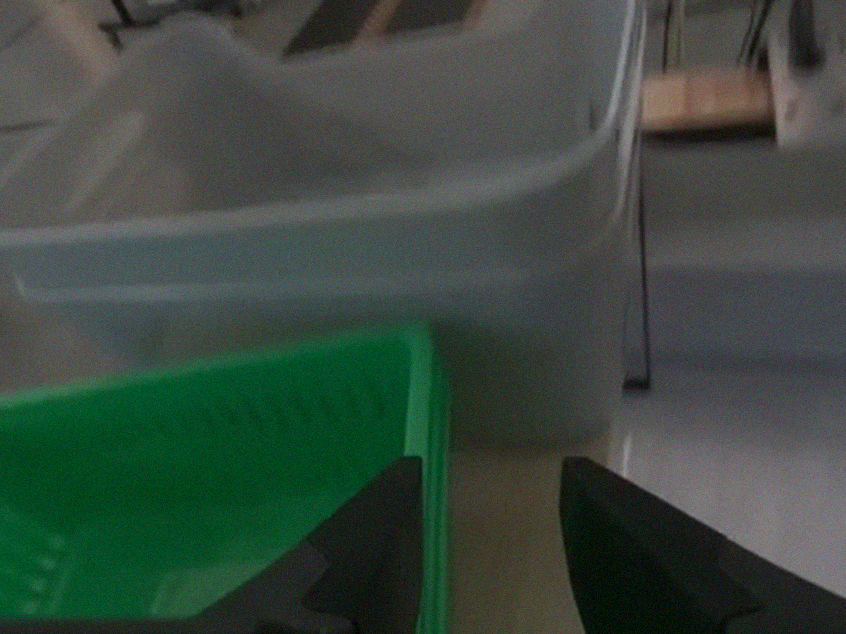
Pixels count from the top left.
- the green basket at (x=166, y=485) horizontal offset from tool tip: left: 3.9in
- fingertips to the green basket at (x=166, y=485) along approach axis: 3.7in
